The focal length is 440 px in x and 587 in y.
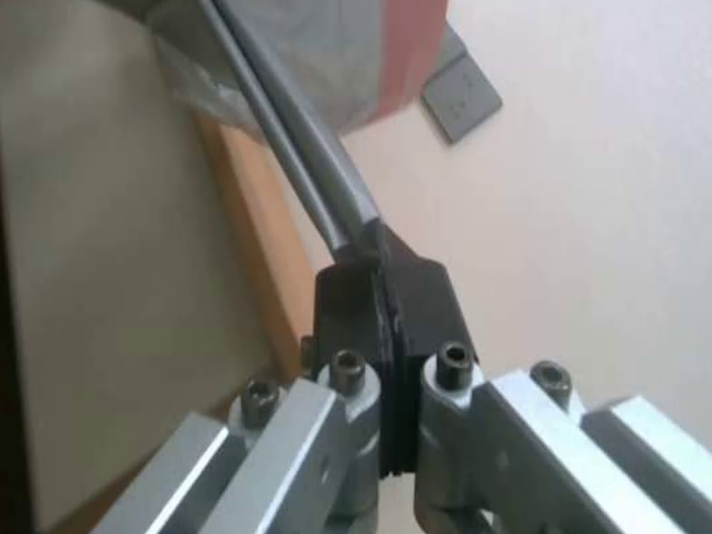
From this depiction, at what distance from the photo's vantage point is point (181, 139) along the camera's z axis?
0.957 ft

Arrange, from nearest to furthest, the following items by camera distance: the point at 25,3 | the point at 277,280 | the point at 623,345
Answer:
1. the point at 277,280
2. the point at 25,3
3. the point at 623,345

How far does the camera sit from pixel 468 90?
646mm

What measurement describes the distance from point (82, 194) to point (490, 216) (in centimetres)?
47.5

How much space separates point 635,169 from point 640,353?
0.18 metres

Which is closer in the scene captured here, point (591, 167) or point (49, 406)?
point (49, 406)

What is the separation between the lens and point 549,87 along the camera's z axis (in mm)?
630

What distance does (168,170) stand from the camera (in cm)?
28.7

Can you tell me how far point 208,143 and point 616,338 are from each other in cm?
48.9

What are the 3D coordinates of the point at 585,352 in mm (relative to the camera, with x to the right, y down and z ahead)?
(268, 74, 528)

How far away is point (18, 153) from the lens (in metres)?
0.32

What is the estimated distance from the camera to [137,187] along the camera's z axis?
28.8 cm

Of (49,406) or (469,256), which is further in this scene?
(469,256)

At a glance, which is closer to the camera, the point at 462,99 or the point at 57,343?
the point at 57,343

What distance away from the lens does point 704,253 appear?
0.54 metres

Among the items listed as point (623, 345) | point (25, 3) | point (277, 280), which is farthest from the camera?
point (623, 345)

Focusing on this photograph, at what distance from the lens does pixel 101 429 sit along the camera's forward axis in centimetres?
24.5

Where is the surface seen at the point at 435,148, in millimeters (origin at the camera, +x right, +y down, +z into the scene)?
(113, -129, 632)

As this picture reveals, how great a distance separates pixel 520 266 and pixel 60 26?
529mm

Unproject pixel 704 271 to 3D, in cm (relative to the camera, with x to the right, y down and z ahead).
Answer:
(40.9, 0.4, 53.2)

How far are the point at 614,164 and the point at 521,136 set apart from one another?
0.12 m

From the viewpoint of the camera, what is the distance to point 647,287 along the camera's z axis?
1.762 ft

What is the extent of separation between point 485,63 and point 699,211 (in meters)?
0.31
